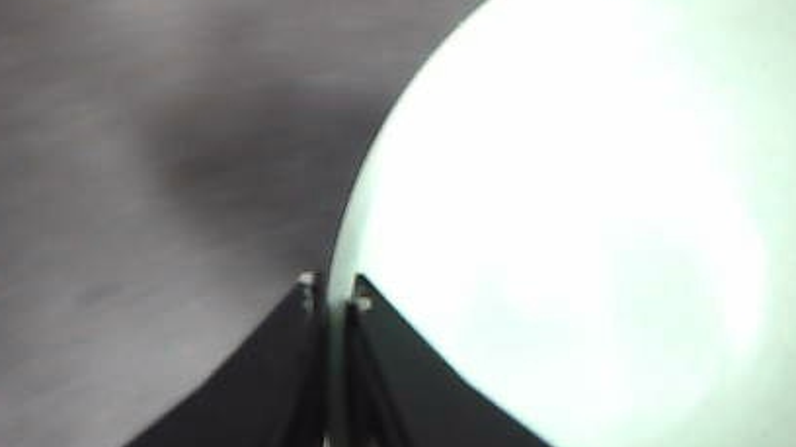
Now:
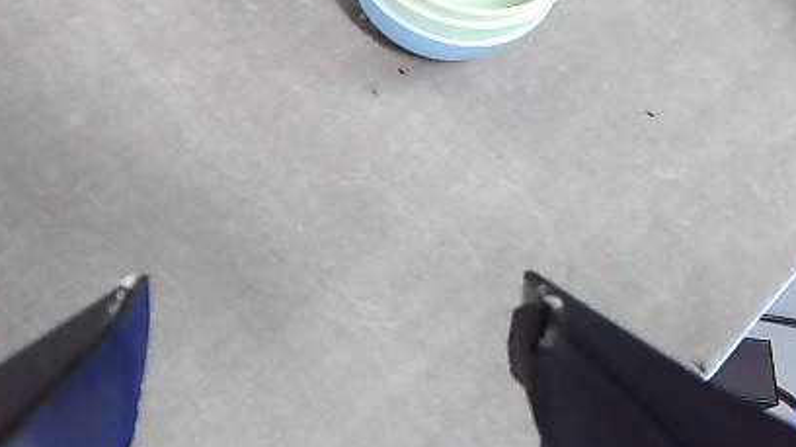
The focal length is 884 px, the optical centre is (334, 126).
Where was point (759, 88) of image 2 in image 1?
out of view
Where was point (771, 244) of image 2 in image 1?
out of view
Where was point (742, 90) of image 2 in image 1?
out of view
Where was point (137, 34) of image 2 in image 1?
out of view
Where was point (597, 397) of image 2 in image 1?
on the gripper
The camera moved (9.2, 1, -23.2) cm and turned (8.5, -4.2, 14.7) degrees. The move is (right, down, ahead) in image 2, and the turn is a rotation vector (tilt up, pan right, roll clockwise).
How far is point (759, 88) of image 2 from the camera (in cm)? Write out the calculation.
In image 1: out of view, so can't triangulate
Estimated depth ≈ 60.9 cm
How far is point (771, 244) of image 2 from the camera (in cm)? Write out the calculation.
In image 1: out of view, so can't triangulate
Estimated depth ≈ 55.3 cm
